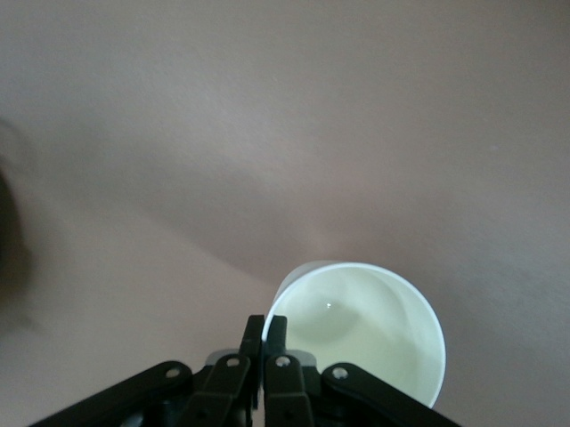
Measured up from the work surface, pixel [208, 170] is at 0.0 inches.
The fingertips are 5.0 inches off the work surface.
